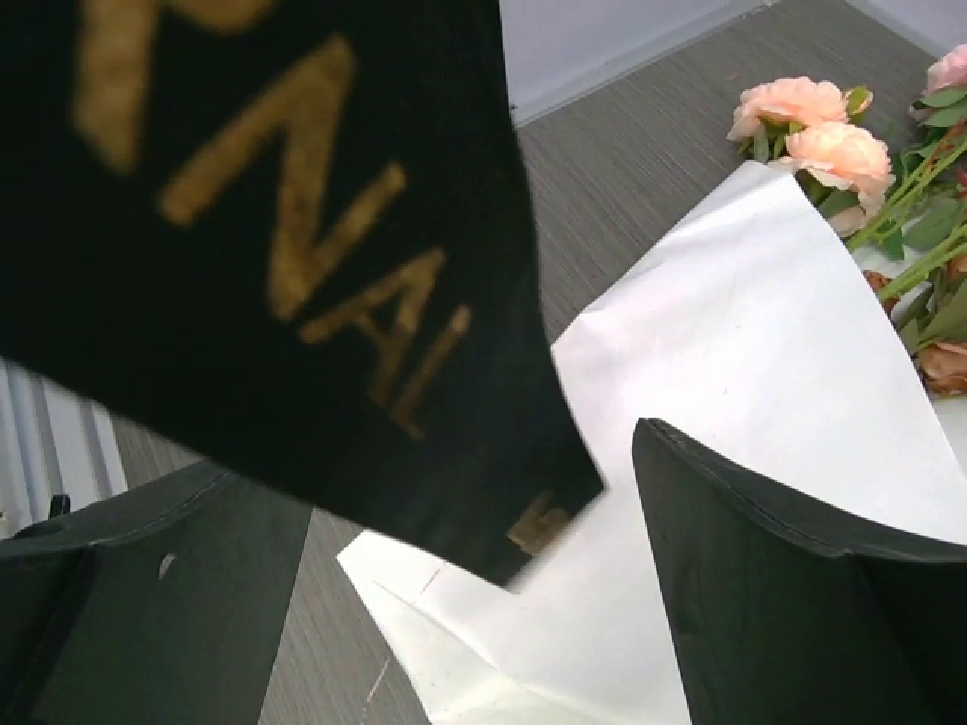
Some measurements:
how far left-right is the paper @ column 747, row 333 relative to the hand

Right 14.8 centimetres

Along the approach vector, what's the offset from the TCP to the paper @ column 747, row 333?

14.2 centimetres

